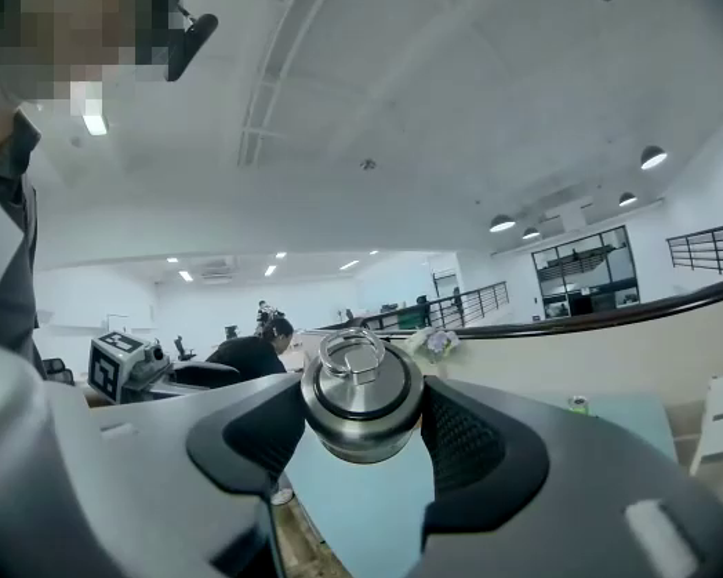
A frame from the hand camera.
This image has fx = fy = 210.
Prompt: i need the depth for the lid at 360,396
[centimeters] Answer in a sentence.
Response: The lid at 360,396 sits 8.7 cm from the camera.

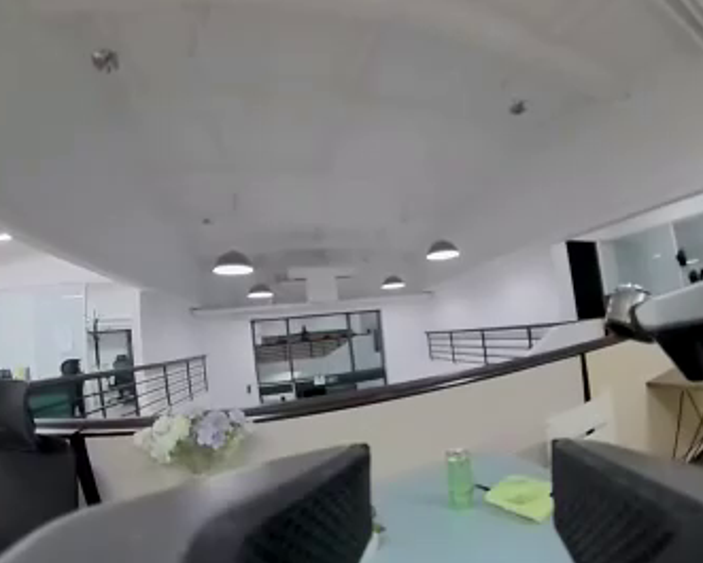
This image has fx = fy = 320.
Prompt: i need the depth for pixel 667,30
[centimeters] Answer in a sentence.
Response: Pixel 667,30 sits 157.4 cm from the camera.

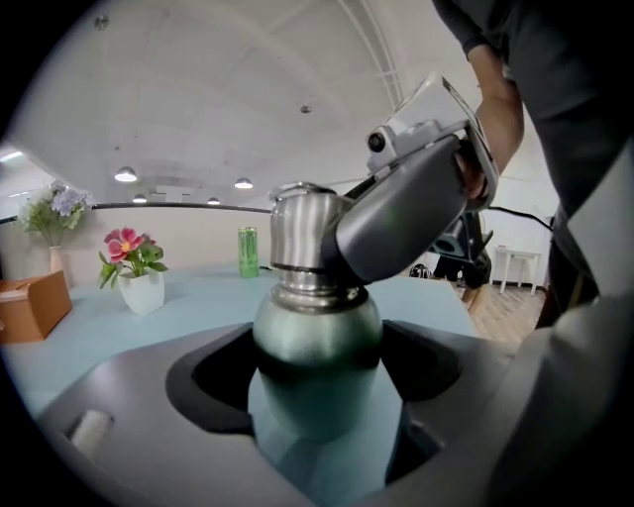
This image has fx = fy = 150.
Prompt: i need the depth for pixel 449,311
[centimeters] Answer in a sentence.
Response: Pixel 449,311 sits 20.3 cm from the camera.

